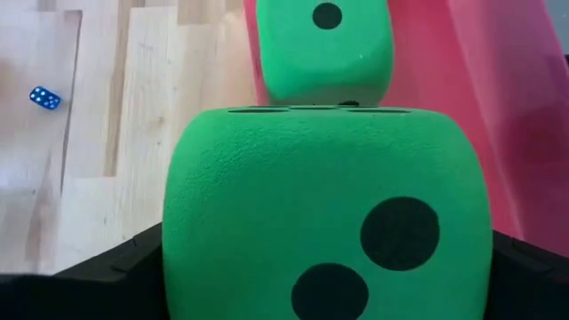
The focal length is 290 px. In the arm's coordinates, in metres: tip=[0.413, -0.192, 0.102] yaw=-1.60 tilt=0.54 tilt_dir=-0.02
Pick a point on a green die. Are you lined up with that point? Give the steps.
Green die: at (324, 218)
Spot straight below the gripper: (313, 212)
Gap right in the image ≈ -0.001 m
Gap up in the image ≈ -0.002 m
Image right, in the arm's axes = (cos(yaw), sin(yaw)) = (cos(-1.60), sin(-1.60)) = (-0.029, -1.000)
Image up, in the arm's axes = (-sin(yaw), cos(yaw)) = (1.000, -0.029)
Move = gap right × image right + gap up × image up = -0.001 × (-0.029, -1.000) + (-0.002) × (1.000, -0.029) = (-0.002, 0.001) m
Target = tip + move = (0.413, -0.192) + (-0.002, 0.001) = (0.411, -0.191) m
Length of the move = √((-0.002)² + 0.001²) = 0.002 m
Lined up (within 0.02 m)? 0.002 < 0.02, so yes
